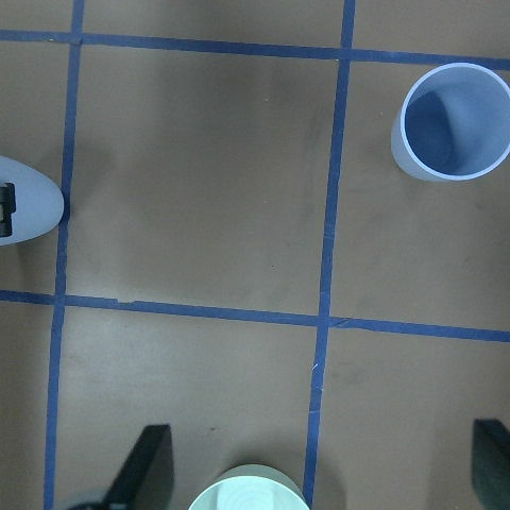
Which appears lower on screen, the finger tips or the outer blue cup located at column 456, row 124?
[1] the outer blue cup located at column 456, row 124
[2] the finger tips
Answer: [2] the finger tips
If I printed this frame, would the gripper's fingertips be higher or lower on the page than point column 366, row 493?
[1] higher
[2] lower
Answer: [1] higher
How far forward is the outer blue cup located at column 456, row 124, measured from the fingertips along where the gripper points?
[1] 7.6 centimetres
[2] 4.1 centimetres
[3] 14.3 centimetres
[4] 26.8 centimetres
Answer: [4] 26.8 centimetres
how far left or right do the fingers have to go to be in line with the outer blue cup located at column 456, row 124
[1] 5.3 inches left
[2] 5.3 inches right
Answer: [2] 5.3 inches right
